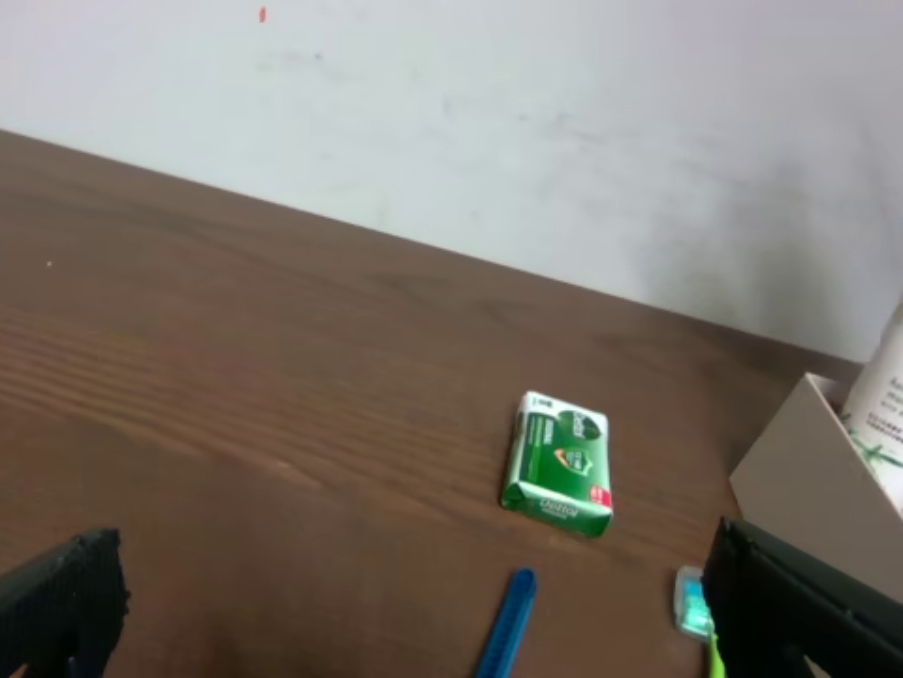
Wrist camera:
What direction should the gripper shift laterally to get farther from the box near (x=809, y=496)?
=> Left
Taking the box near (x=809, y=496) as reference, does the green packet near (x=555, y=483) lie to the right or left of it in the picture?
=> Left
